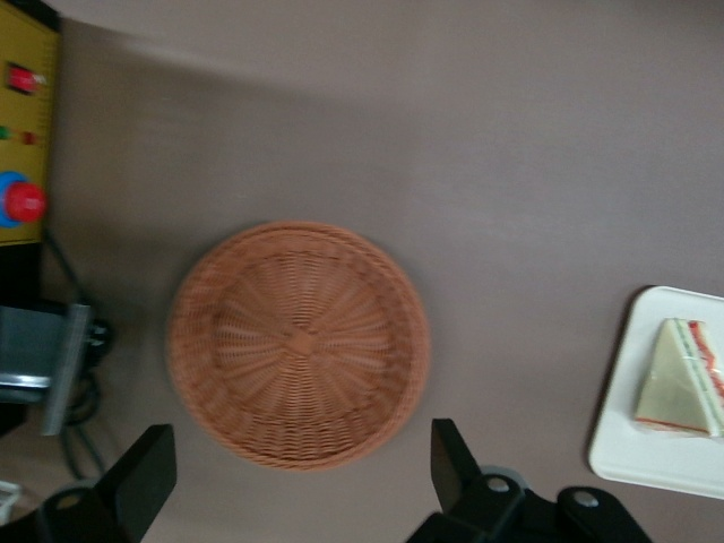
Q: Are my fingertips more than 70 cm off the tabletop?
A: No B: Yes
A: A: No
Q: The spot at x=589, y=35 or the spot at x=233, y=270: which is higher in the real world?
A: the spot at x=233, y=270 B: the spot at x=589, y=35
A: A: the spot at x=233, y=270
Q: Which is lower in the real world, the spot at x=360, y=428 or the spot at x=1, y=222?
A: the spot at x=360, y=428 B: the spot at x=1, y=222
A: A: the spot at x=360, y=428
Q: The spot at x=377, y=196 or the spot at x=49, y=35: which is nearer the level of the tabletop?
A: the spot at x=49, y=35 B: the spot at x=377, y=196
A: B: the spot at x=377, y=196
